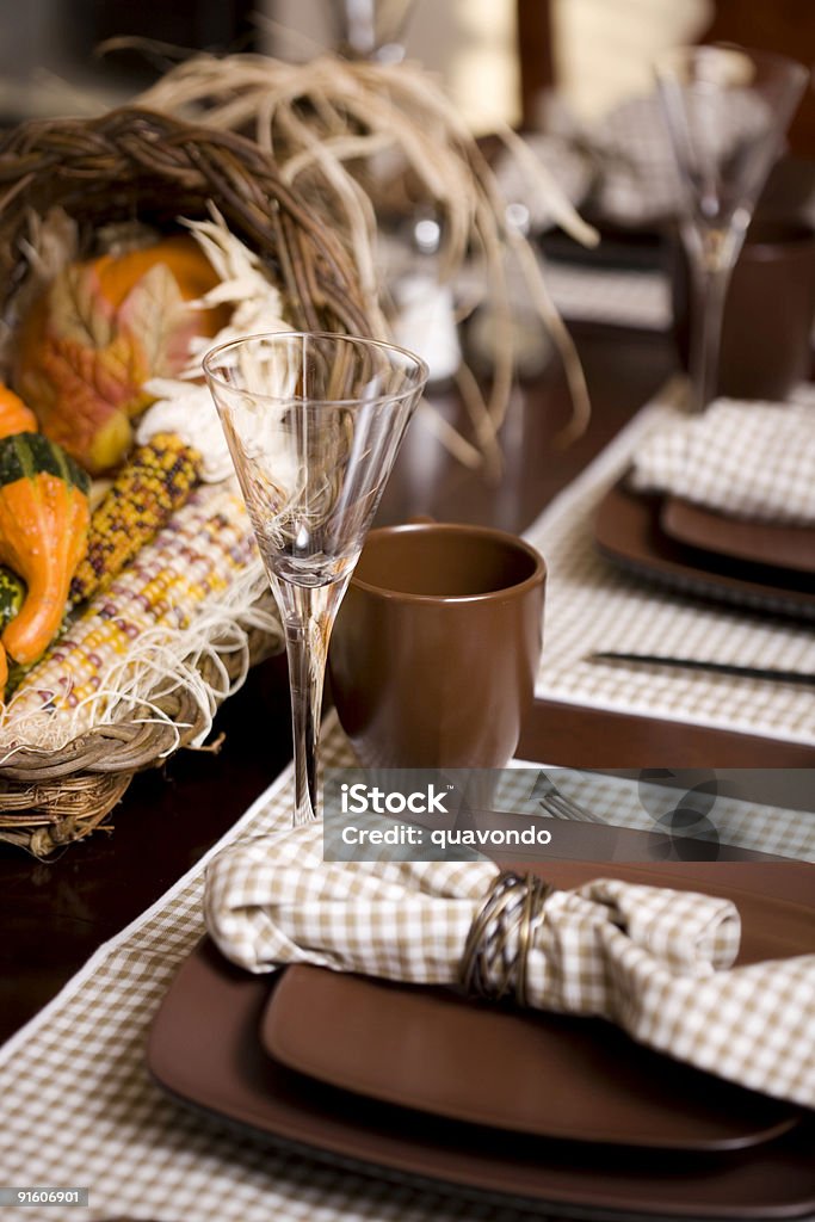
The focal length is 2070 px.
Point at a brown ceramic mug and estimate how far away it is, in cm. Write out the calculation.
Pixel: (439, 647)
Opposite edges: (409, 766), (468, 526)
Size in pixels = √((468 - 409)² + (766 - 526)²) = 247 px
Real size ≈ 10.2 cm
Depth = focal length · real size / size in pixels = 2070 · 10.2 / 247 = 85.5 cm
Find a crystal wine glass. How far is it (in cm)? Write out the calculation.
Pixel: (310, 482)
Opposite edges: (303, 820), (314, 333)
Size in pixels = √((314 - 303)² + (820 - 333)²) = 487 px
Real size ≈ 18.6 cm
Depth = focal length · real size / size in pixels = 2070 · 18.6 / 487 = 79.1 cm
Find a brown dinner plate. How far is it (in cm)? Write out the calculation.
Pixel: (506, 1068)
Opposite edges: (264, 1013), (784, 1130)
Size in pixels = √((784 - 264)² + (1130 - 1013)²) = 533 px
Real size ≈ 17.8 cm
Depth = focal length · real size / size in pixels = 2070 · 17.8 / 533 = 69.1 cm
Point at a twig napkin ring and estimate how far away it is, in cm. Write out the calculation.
Pixel: (504, 937)
Opposite edges: (485, 997), (525, 874)
Size in pixels = √((525 - 485)² + (997 - 874)²) = 129 px
Real size ≈ 4.5 cm
Depth = focal length · real size / size in pixels = 2070 · 4.5 / 129 = 72.2 cm
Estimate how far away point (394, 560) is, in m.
0.91
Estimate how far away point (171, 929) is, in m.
0.80
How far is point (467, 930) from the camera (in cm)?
72.1
